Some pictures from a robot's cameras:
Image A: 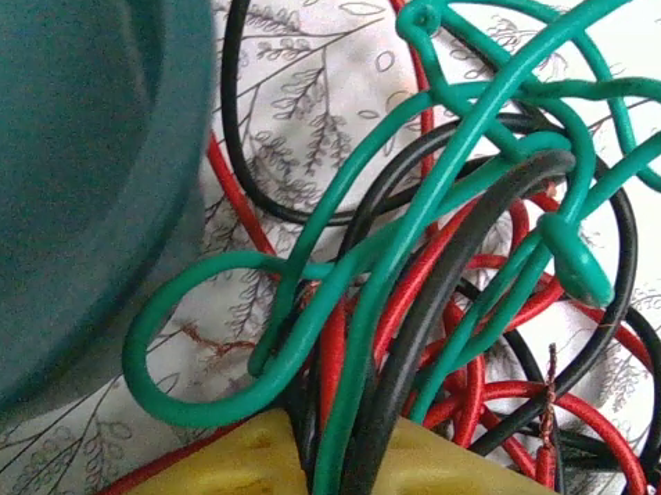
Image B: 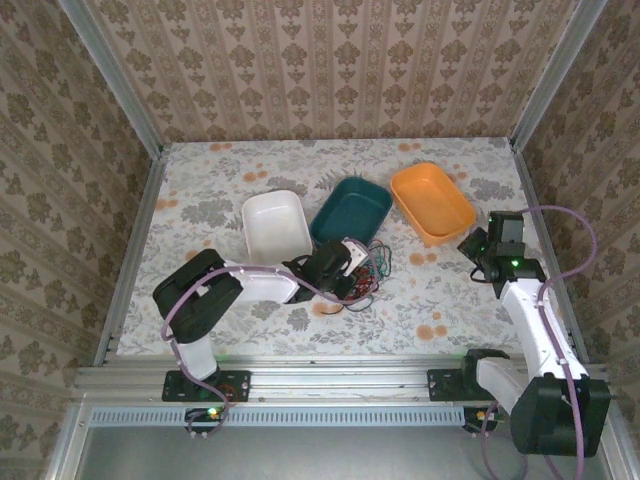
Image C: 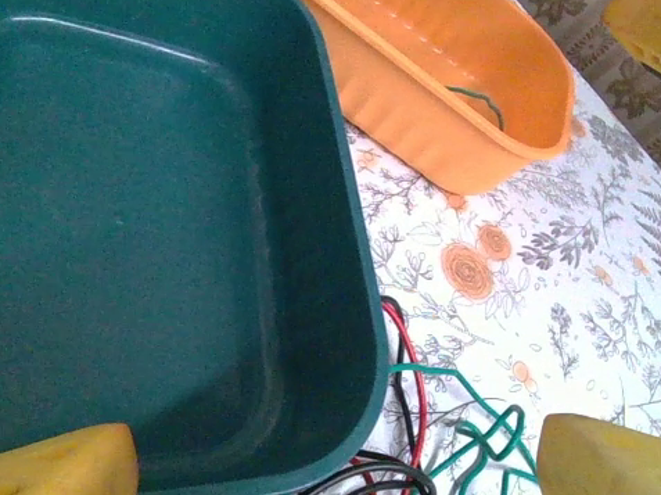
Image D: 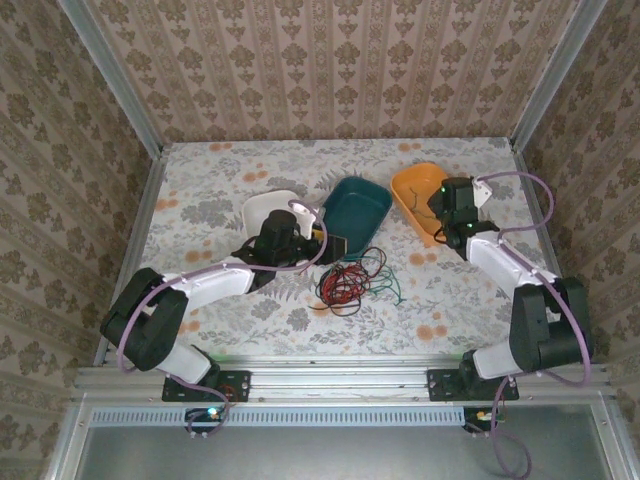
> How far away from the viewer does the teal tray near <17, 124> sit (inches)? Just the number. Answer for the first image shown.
4.9
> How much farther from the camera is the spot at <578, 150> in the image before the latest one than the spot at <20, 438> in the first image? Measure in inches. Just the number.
14.6
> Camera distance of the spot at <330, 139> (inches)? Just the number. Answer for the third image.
9.1
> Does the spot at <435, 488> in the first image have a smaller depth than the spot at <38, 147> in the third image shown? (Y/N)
Y
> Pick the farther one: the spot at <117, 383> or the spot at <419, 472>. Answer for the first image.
spot at <117, 383>
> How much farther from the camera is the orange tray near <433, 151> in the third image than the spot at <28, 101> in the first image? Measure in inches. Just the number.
7.9
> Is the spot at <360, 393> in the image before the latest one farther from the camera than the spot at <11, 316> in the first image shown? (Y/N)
Y
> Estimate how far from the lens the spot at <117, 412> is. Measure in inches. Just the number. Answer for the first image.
4.4
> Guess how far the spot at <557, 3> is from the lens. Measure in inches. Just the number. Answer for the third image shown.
24.1
